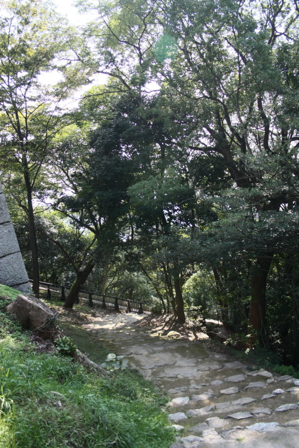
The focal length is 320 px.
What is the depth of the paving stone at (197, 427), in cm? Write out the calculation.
Edges: (190, 431), (207, 424)
True size ≈ 23.2 cm
Size in the image = √((207 - 190)² + (431 - 424)²) = 18 px
Depth = focal length × true size / size in the image = 320 × 23.2 / 18 = 412.4 cm
